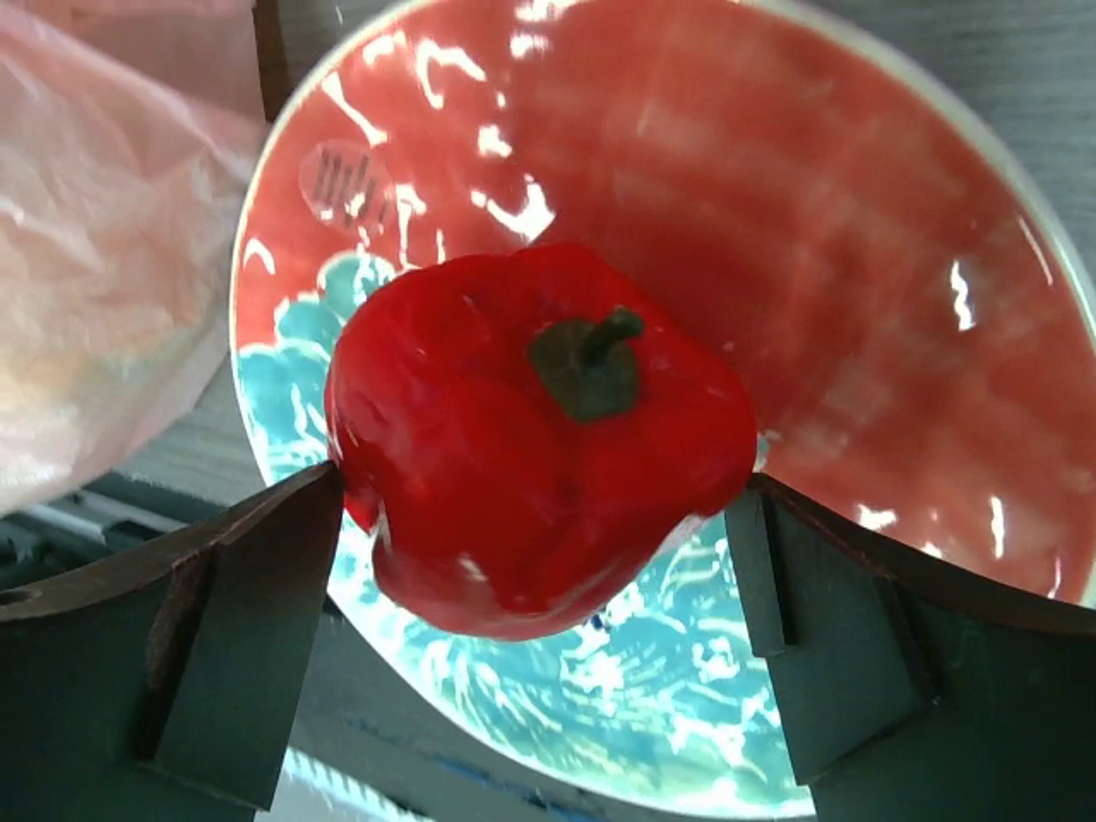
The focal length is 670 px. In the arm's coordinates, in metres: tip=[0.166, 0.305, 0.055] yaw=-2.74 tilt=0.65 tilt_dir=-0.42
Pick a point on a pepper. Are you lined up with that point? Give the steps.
Pepper: pixel (531, 446)
Spot straight below the gripper: (538, 491)
Error right in the picture ~ 0.014 m
Error up in the picture ~ 0.026 m
Picture right, in the arm's axes = (cos(yaw), sin(yaw)) = (cos(-2.74), sin(-2.74)) = (-0.920, -0.391)
Picture up, in the arm's axes = (-sin(yaw), cos(yaw)) = (0.391, -0.920)
Move = error right * picture right + error up * picture up = 0.014 * (-0.920, -0.391) + 0.026 * (0.391, -0.920) = (-0.003, -0.029) m
Goal = tip + move = (0.166, 0.305) + (-0.003, -0.029) = (0.163, 0.276) m
Distance to move = sqrt((-0.003)**2 + (-0.029)**2) = 0.029 m
Lined up (within 0.02 m)? 0.029 >= 0.02, so no
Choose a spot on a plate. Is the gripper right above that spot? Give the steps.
Plate: pixel (822, 223)
Spot straight below the gripper: (538, 491)
Error right in the picture ~ 0.048 m
Error up in the picture ~ 0.058 m
Picture right, in the arm's axes = (cos(yaw), sin(yaw)) = (cos(-2.74), sin(-2.74)) = (-0.920, -0.391)
Picture up, in the arm's axes = (-sin(yaw), cos(yaw)) = (0.391, -0.920)
Move = error right * picture right + error up * picture up = 0.048 * (-0.920, -0.391) + 0.058 * (0.391, -0.920) = (-0.021, -0.072) m
Goal = tip + move = (0.166, 0.305) + (-0.021, -0.072) = (0.145, 0.233) m
Distance to move = sqrt((-0.021)**2 + (-0.072)**2) = 0.075 m
Lined up (within 0.02 m)? 0.075 >= 0.02, so no
